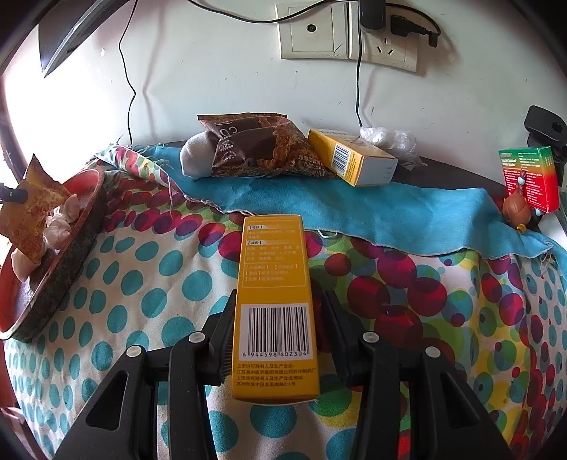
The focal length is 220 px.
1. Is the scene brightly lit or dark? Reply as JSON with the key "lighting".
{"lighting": "bright"}
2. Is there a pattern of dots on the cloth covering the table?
Yes, the cloth is covered in dots.
3. Give me the direct distance from the barcode at column 276, row 332 to the brown snack bag at column 255, row 149. [centimeters]
Looks like 14.5 cm.
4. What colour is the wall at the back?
The wall is white.
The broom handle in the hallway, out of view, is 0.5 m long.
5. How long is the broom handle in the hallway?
The broom handle is 0.5 m long.
